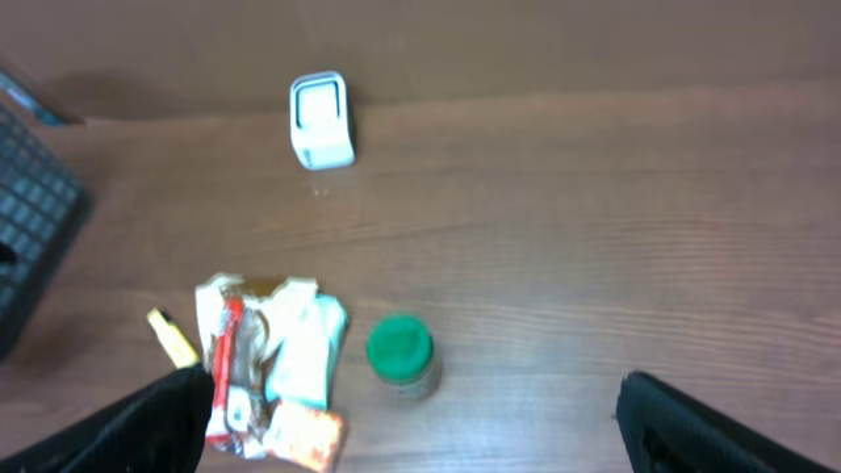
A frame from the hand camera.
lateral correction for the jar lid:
1.9 centimeters to the left
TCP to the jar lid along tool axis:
26.4 centimeters
